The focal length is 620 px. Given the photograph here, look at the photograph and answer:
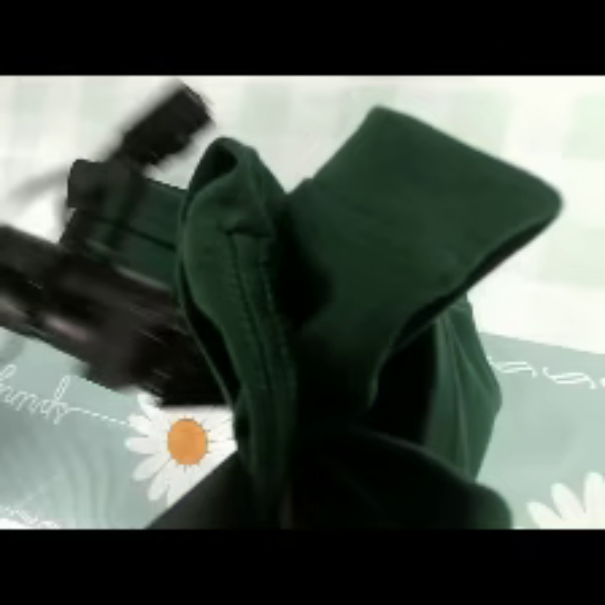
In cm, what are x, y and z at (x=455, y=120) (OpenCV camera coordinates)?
(13.2, -14.8, 42.5)

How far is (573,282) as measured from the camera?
1.319 ft

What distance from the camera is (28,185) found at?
573 millimetres

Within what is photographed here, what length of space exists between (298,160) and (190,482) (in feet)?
0.894

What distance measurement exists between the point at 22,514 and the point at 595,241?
20.83 inches

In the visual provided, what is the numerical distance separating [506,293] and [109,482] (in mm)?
362

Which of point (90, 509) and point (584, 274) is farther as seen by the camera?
point (90, 509)

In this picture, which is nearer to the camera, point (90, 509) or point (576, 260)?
point (576, 260)

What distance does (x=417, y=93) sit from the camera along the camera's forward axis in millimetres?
434

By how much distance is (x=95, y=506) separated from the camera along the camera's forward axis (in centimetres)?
55.3

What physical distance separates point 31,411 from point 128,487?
0.123m

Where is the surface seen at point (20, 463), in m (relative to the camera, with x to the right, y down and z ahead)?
(-0.228, 0.120, 0.583)

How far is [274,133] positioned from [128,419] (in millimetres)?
267

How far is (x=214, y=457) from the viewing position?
1.649ft

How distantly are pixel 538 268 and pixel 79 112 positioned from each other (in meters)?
0.401

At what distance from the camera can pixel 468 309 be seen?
1.391 ft

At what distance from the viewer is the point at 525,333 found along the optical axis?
1.361ft

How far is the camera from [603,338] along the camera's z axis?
39.7 centimetres

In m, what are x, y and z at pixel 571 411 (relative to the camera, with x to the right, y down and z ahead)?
(0.202, 0.050, 0.406)

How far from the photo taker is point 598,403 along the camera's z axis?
39.9 cm
